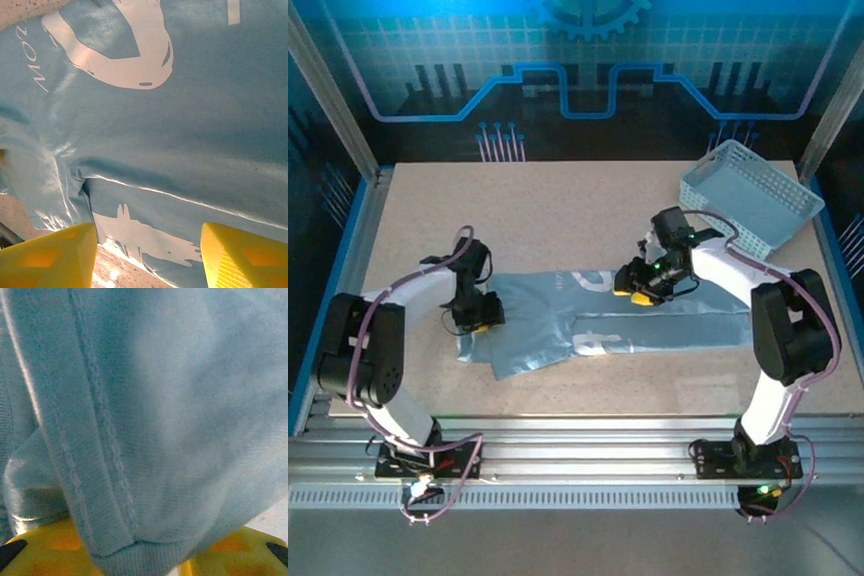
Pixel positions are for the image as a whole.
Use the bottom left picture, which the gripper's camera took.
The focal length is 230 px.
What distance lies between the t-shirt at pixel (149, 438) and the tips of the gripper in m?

0.04

